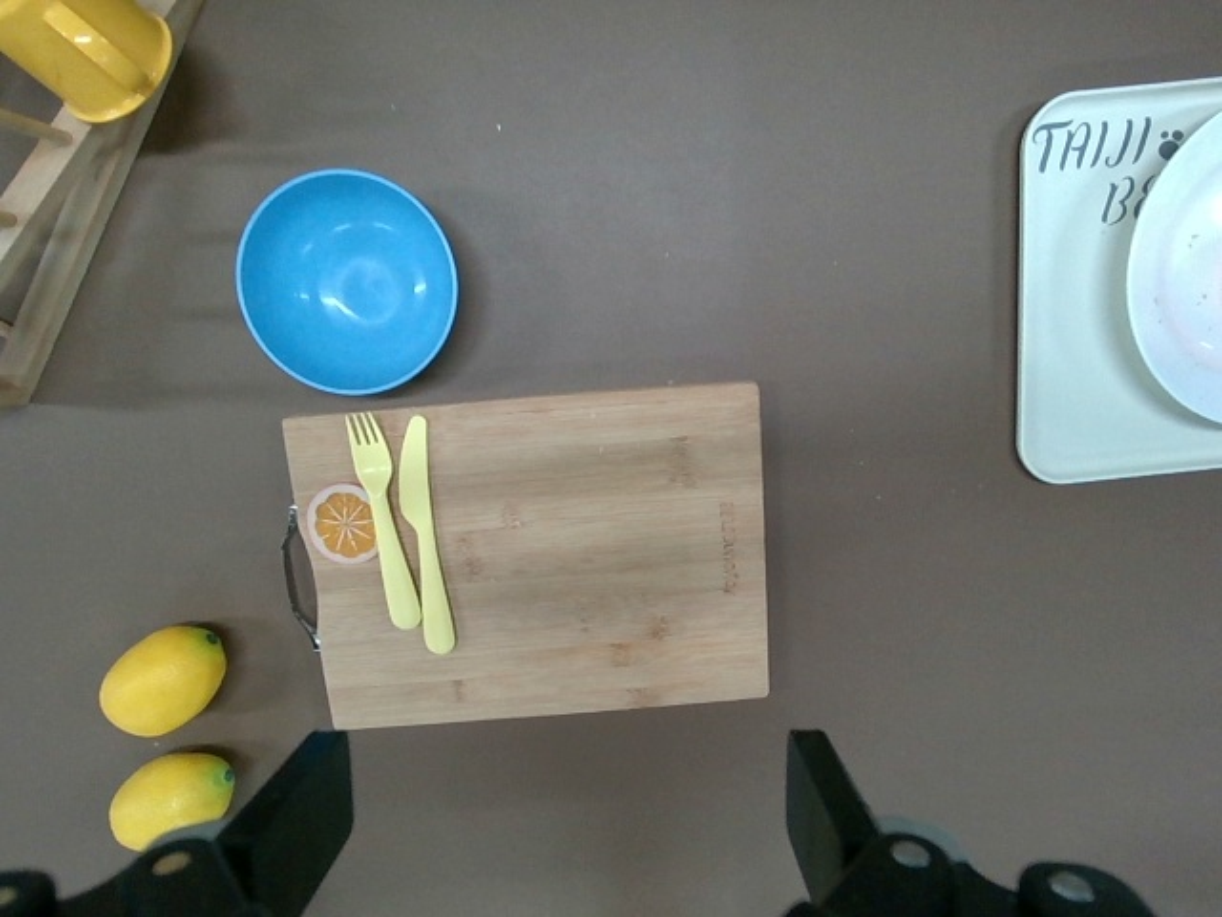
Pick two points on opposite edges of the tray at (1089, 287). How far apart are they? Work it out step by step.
Actual span ≈ 26.7 cm
Edges: (1118, 88), (1118, 478)
Span in pixels = 478 - 88 = 390 px
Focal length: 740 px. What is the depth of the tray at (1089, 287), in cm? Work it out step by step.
Distance from the camera = focal length · actual span / span in pixels = 740 · 26.7 / 390 = 50.7 cm
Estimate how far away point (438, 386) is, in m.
0.517
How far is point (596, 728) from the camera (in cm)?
57.0
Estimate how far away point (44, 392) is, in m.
0.511
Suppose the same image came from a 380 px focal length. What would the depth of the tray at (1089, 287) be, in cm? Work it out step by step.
Distance from the camera = focal length · actual span / span in pixels = 380 · 26.7 / 390 = 26.0 cm
